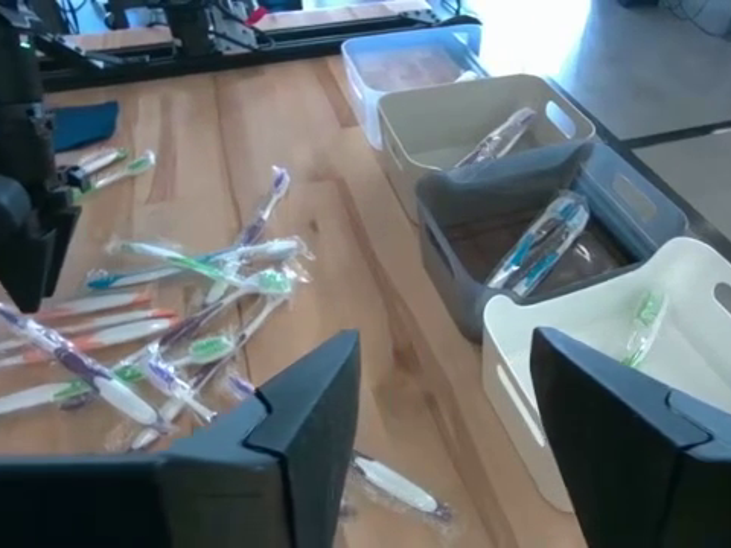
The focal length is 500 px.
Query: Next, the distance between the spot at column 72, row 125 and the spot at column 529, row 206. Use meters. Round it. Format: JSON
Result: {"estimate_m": 0.56}
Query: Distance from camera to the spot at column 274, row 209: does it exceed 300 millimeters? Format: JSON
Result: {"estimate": true}
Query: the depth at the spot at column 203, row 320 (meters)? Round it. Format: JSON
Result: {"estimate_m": 0.43}
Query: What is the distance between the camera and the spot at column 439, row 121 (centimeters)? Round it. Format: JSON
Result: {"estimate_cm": 54}
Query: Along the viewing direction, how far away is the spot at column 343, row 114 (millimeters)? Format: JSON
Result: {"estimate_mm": 641}
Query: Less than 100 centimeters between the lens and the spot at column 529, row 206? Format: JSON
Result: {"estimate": true}
